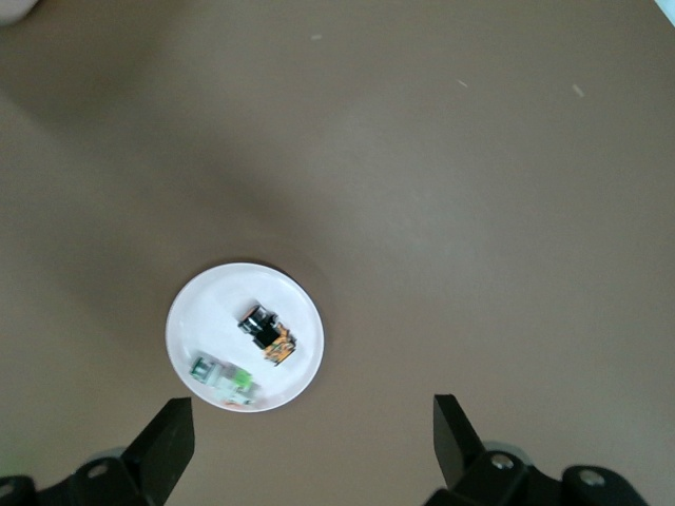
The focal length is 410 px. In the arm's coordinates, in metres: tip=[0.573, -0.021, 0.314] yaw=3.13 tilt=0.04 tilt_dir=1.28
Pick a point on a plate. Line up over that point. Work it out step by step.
Plate: pixel (207, 310)
Spot straight below the gripper: (331, 263)
Offset right in the image ≈ -0.146 m
Offset up in the image ≈ -0.054 m
Image right, in the arm's axes = (cos(yaw), sin(yaw)) = (cos(3.13), sin(3.13)) = (-1.000, 0.012)
Image up, in the arm's axes = (-sin(yaw), cos(yaw)) = (-0.012, -1.000)
Move = offset right * image right + offset up * image up = -0.146 * (-1.000, 0.012) + (-0.054) * (-0.012, -1.000) = (0.147, 0.052) m
Target = tip + move = (0.573, -0.021) + (0.147, 0.052) = (0.720, 0.031) m
Length of the move = sqrt(0.147^2 + 0.052^2) = 0.156 m
Already lined up (within 0.02 m)? 0.156 >= 0.02, so no
